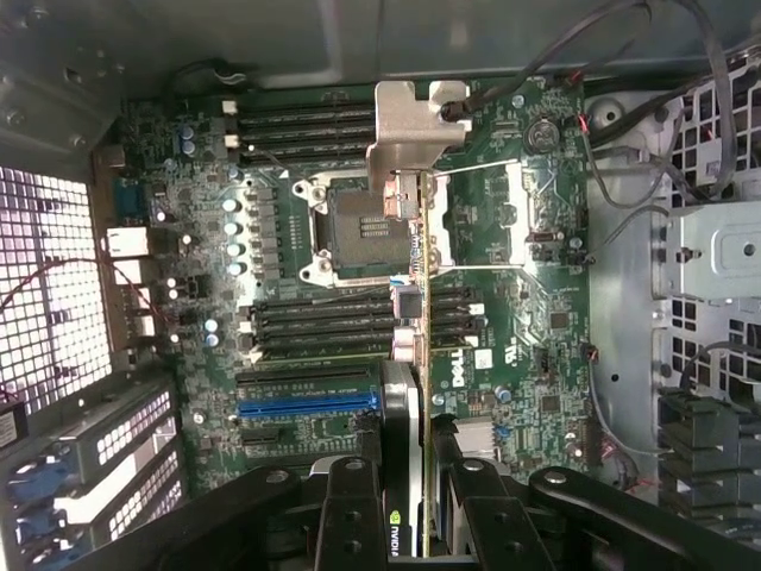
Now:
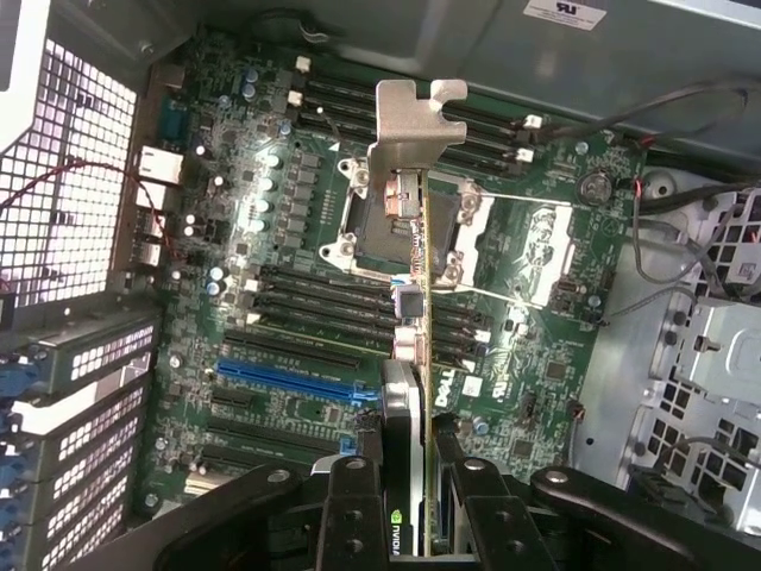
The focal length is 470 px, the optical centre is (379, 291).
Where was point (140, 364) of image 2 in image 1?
[167, 430]
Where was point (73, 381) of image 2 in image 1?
[102, 465]
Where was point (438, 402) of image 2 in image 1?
[454, 384]
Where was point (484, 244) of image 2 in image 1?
[453, 221]
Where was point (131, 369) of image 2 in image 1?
[160, 436]
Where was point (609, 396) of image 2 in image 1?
[620, 329]
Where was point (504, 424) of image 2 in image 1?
[525, 385]
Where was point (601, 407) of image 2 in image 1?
[614, 342]
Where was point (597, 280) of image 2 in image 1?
[572, 222]
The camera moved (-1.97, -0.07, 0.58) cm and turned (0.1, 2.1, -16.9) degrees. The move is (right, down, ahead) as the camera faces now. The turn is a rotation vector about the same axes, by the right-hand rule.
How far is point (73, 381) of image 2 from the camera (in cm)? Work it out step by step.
In image 1: (102, 465)
Lens distortion: small
Corrected for the turn = (102, 465) rotated by (-0.1, -2.1, 16.9) degrees = (38, 377)
Shift in x = 38 - 73 = -35 px
Pixels from centre = 38 - 379 = -341 px
Depth = (focal length * move right - pixels from centre * move ahead) / shift = (470 * (-1.97) - (-341) * 0.58) / (-35) = (-925.9 - (-197.78)) / (-35) = -728.12 / (-35) = 20.8 cm
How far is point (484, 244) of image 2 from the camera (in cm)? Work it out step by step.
In image 1: (453, 221)
Lens distortion: small
Corrected for the turn = (453, 221) rotated by (-0.1, -2.1, 16.9) degrees = (453, 244)
Shift in x = 453 - 484 = -31 px
Pixels from centre = 453 - 379 = 74 px
Depth = (focal length * move right - pixels from centre * move ahead) / shift = (470 * (-1.97) - 74 * 0.58) / (-31) = (-925.9 - 42.92) / (-31) = -968.82 / (-31) = 31.3 cm
